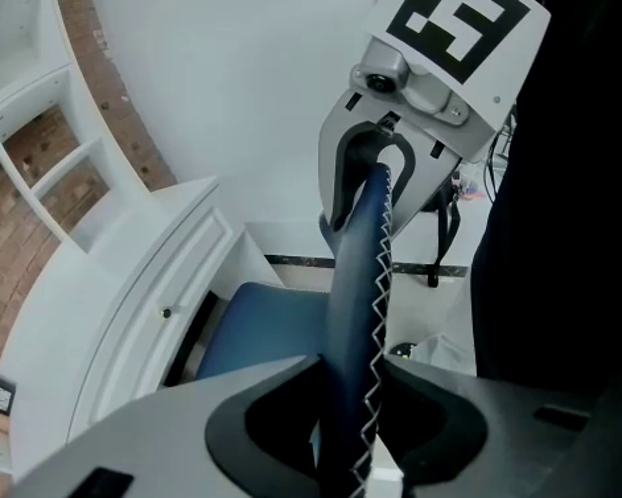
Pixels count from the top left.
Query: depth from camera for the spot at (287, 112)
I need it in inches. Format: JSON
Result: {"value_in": 23.0}
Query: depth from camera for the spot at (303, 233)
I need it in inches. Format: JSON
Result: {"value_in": 38.9}
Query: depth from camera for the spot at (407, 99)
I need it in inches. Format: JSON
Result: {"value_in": 3.7}
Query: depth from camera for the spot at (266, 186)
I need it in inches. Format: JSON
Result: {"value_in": 33.2}
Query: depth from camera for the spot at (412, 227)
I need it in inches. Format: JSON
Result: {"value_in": 29.2}
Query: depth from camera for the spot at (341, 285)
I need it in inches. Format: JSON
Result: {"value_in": 4.6}
